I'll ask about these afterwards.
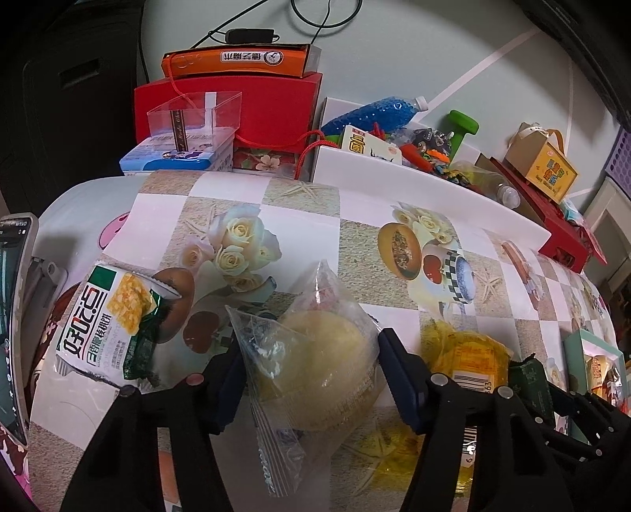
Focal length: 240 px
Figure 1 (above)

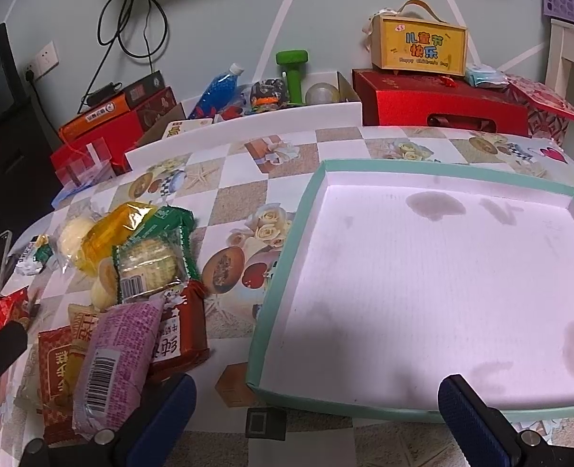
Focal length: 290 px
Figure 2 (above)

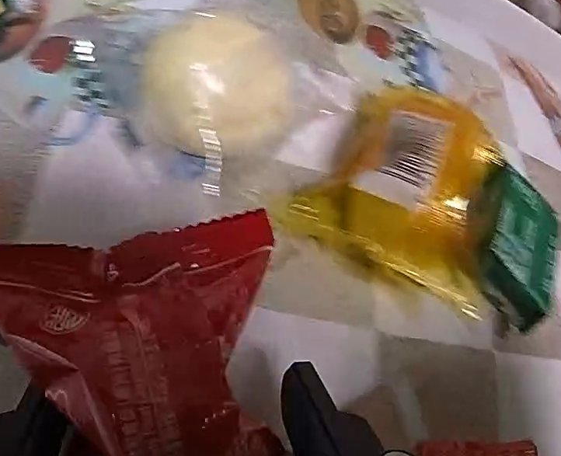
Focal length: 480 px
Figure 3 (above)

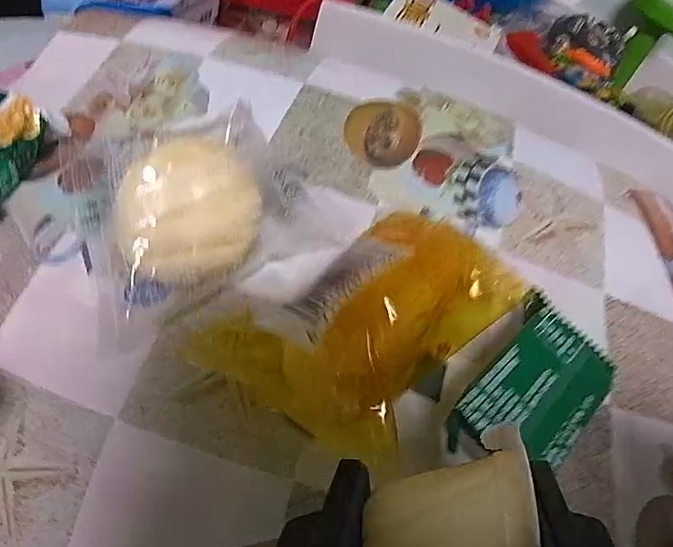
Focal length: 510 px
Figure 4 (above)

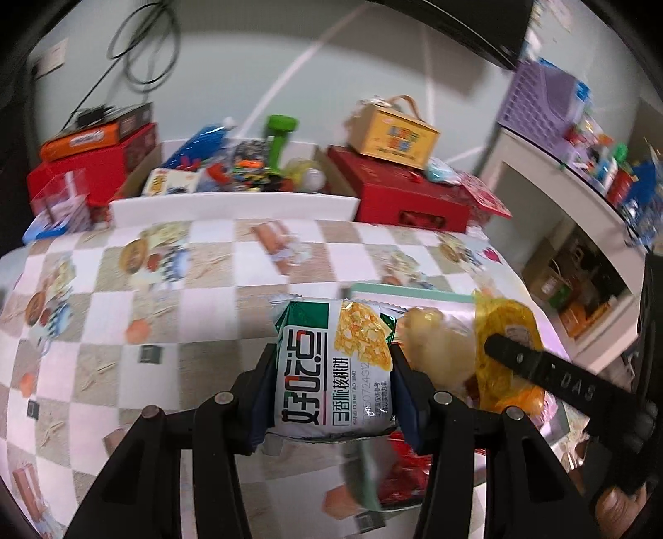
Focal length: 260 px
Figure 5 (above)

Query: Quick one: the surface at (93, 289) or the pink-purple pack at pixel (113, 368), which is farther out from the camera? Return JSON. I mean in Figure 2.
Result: {"result": "surface at (93, 289)"}
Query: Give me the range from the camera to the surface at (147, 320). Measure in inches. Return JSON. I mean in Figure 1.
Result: {"result_in": 4.1}
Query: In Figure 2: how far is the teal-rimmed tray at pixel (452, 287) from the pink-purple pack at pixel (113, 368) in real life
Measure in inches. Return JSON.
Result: {"result_in": 8.9}
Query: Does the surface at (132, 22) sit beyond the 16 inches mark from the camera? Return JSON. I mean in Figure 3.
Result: {"result": false}
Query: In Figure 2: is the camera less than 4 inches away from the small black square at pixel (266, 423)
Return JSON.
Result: {"result": false}
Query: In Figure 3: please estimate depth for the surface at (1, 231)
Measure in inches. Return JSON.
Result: {"result_in": 5.2}
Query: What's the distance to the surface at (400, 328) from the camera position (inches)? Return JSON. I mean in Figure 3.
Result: {"result_in": 6.7}
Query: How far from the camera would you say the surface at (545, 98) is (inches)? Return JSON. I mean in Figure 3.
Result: {"result_in": 12.6}
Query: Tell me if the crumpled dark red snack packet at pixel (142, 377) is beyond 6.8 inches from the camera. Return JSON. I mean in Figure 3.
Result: {"result": false}
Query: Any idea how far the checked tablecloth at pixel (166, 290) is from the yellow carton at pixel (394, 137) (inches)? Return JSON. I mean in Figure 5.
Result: {"result_in": 23.1}
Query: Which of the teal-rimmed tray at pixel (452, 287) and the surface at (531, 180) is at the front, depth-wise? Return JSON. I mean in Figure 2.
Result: {"result": "teal-rimmed tray at pixel (452, 287)"}
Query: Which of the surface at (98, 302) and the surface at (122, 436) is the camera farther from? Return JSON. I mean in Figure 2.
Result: {"result": "surface at (98, 302)"}
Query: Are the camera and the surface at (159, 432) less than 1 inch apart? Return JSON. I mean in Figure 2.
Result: {"result": false}
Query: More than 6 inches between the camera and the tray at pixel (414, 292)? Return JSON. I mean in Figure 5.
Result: {"result": true}
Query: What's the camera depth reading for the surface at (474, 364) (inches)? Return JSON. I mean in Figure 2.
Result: {"result_in": 5.4}
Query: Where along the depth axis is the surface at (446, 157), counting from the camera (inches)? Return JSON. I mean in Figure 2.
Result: {"result_in": 12.7}
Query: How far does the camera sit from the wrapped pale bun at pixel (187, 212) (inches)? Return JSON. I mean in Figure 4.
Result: {"result_in": 6.8}
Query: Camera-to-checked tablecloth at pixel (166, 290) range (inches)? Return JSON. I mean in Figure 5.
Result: {"result_in": 9.5}
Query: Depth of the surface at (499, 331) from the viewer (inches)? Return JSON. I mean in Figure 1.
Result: {"result_in": 6.5}
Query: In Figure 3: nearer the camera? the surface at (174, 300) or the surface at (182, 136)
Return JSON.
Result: {"result": "surface at (174, 300)"}
